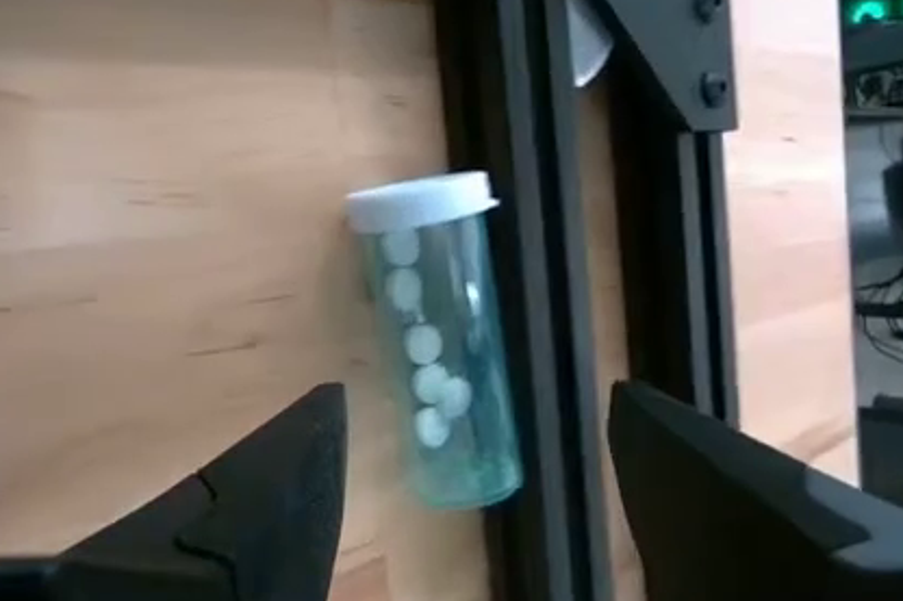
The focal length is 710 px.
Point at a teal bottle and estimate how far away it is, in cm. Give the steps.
Position in the image: (443, 341)
Edge pixels: (415, 178), (487, 506)
Size in the image = √((487 − 415)² + (506 − 178)²) = 336 px
Physical size ≈ 6.4 cm
Distance from the camera = focal length × physical size / size in the image = 710 × 6.4 / 336 = 13.5 cm
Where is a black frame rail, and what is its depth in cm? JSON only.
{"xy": [530, 289], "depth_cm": 14.2}
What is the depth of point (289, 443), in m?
0.082
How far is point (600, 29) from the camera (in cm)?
15.2
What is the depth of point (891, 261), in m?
1.940
